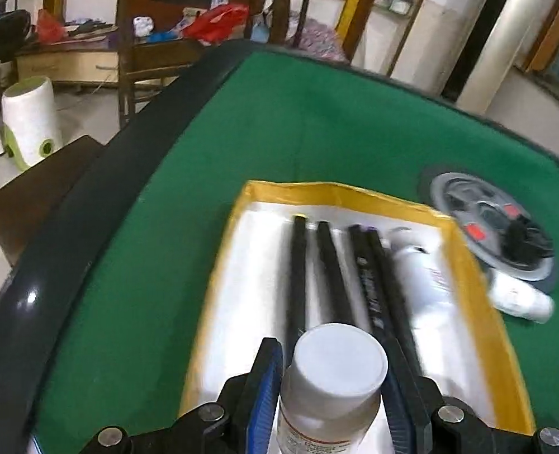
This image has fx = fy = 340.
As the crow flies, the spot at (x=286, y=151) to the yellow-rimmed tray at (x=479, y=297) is 25.0 centimeters.
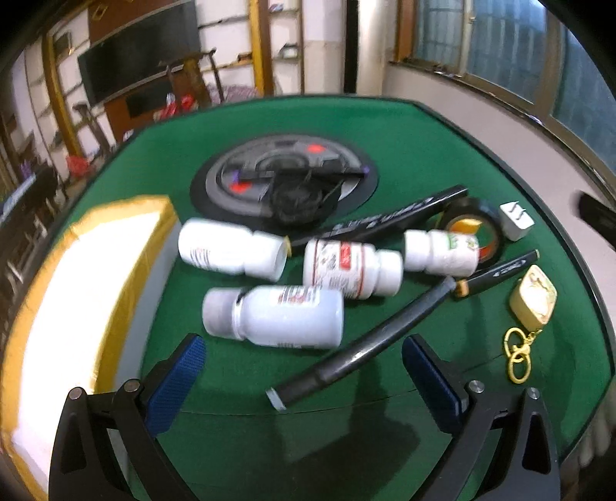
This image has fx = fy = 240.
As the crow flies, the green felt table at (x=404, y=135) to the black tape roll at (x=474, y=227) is 30.6 centimeters.
